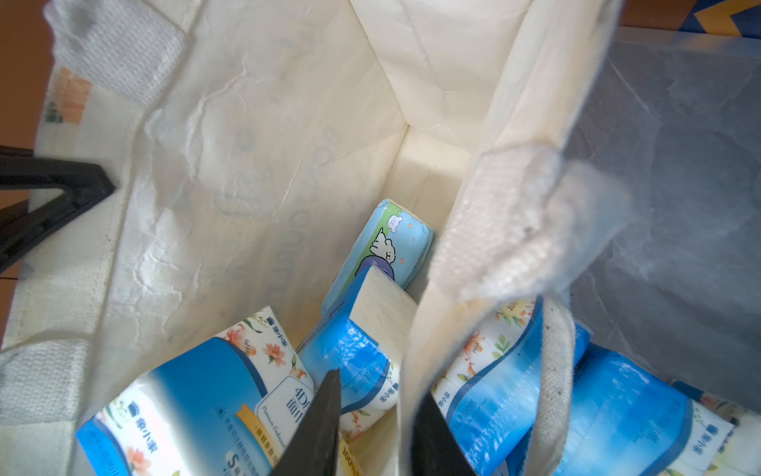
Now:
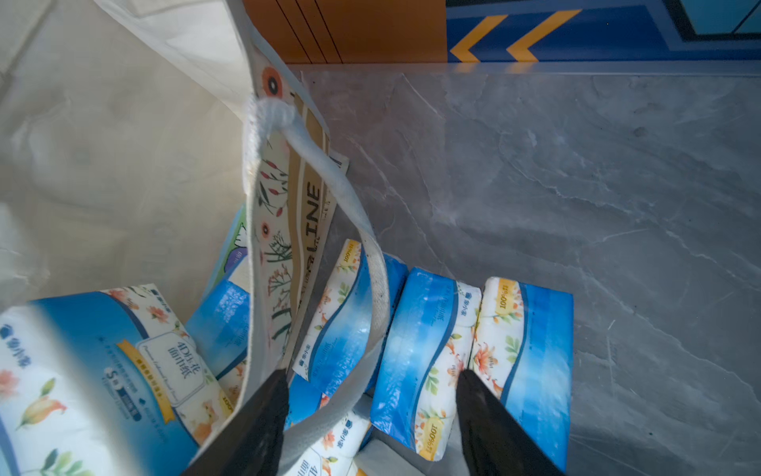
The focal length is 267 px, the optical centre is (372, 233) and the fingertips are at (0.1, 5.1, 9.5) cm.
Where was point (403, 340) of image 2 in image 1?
[583, 441]
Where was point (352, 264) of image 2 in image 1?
[520, 316]
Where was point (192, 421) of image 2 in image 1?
out of view
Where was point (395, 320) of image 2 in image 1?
[572, 409]
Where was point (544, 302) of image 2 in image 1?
out of view
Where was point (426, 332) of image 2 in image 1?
[623, 447]
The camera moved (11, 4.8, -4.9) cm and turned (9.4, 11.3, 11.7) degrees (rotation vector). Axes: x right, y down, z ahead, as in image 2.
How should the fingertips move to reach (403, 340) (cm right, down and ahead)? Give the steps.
Same point in image 1: (583, 441)
Lens distortion: small
Without the rotation = (583, 441) rotated by (-9.4, -11.3, -11.7) degrees = (568, 438)
Parallax in x = 568 - 403 = 165 px
Pixels from centre = 568 - 372 = 196 px
Depth = (focal length * move right - pixels from centre * move ahead) / parallax = (267 * 11 - 196 * (-4.9)) / 165 = (2937 - (-960.4)) / 165 = 3897.4 / 165 = 23.6 cm
Right of the camera ≈ 2.7 cm
Down from the camera ≈ 8.8 cm
Offset = (right, down, depth) - fingertips = (2.7, 8.8, 23.6) - (0.1, 5.1, 9.5) = (2.6, 3.7, 14.1) cm
Would closing now pinch that exact spot? no
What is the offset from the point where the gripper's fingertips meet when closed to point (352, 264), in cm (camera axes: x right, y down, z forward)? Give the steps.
Same point in image 1: (520, 316)
Lens distortion: small
Without the rotation = (520, 316) rotated by (-9.4, -11.3, -11.7) degrees = (480, 330)
Parallax in x = 480 - 352 = 128 px
Pixels from centre = 480 - 372 = 108 px
Depth = (focal length * move right - pixels from centre * move ahead) / parallax = (267 * 11 - 108 * (-4.9)) / 128 = (2937 - (-529.2)) / 128 = 3466.2 / 128 = 27.1 cm
Right of the camera ≈ -2.0 cm
Down from the camera ≈ 2.9 cm
Offset = (right, down, depth) - fingertips = (-2.0, 2.9, 27.1) - (0.1, 5.1, 9.5) = (-2.1, -2.2, 17.6) cm
Would closing now pinch that exact spot? no
